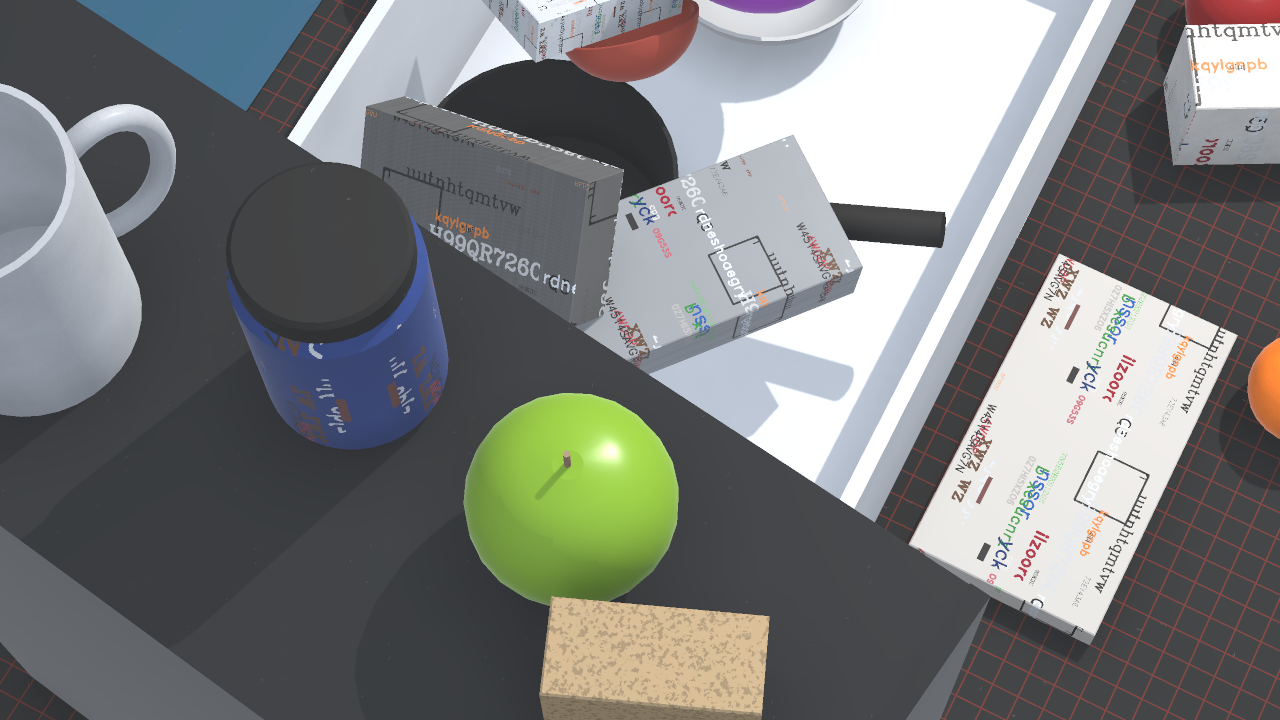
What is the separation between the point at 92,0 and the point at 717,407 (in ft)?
4.307

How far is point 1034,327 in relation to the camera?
4.882ft

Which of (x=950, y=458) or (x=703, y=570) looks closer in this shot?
(x=703, y=570)

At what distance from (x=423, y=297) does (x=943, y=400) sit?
72.1cm

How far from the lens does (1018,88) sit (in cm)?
158.0

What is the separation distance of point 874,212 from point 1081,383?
18.4 cm

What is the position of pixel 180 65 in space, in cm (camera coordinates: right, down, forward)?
(-49.8, -31.9, 251.0)

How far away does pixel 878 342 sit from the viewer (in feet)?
4.935

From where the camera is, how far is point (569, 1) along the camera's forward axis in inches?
55.83

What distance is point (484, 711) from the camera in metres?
0.853

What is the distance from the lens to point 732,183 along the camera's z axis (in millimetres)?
1403

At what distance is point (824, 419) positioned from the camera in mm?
1483

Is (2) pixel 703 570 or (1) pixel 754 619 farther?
(2) pixel 703 570

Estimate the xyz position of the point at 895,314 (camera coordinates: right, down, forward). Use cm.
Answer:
(16.7, -3.0, 151.2)

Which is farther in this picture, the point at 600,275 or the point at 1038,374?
the point at 1038,374

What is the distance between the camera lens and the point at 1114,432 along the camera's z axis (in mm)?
1458

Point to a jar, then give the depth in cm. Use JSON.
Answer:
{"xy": [337, 304], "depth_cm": 79.7}

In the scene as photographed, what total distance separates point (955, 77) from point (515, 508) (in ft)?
2.783
